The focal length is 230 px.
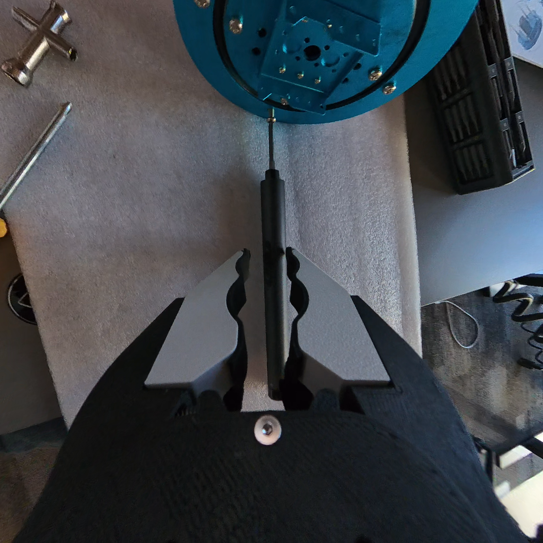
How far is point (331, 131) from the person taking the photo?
0.17m

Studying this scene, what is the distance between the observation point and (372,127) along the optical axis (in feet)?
0.61

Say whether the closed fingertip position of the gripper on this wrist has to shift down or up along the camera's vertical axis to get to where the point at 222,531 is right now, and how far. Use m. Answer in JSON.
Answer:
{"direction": "down", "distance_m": 0.056}

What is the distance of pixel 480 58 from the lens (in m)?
0.17

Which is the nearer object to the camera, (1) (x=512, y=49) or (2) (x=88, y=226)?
(2) (x=88, y=226)

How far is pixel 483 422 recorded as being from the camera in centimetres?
131.0

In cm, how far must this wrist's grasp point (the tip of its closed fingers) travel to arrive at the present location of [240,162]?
6.6

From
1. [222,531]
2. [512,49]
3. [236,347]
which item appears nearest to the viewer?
[222,531]

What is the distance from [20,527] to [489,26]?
1562mm

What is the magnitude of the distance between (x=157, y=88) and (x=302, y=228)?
0.13 m

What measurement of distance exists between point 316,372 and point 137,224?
0.14 metres

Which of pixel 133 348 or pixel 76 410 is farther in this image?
pixel 76 410

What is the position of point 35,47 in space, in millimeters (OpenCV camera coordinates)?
(-122, -116, 117)

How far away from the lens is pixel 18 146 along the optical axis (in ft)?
0.41

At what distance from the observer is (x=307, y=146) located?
171mm

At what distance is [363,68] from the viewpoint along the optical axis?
11.5 centimetres

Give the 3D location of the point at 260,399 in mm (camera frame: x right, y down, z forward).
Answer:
(-9, 98, 175)

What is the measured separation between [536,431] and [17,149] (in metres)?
2.51

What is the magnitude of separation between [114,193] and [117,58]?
0.08 meters

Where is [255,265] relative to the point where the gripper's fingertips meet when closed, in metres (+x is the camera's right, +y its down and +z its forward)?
(-0.010, 0.009, 0.013)

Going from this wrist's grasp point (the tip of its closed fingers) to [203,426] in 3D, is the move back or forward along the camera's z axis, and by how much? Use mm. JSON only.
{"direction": "back", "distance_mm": 102}

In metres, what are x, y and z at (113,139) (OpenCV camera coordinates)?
(-0.095, -0.079, 0.137)

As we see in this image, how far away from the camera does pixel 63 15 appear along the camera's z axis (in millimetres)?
121

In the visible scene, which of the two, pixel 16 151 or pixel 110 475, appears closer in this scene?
pixel 110 475

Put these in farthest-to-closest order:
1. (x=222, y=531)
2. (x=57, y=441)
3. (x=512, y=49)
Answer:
(x=512, y=49) → (x=57, y=441) → (x=222, y=531)

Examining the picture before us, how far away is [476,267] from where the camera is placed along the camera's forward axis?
23.3cm

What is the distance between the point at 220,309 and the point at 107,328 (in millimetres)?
102
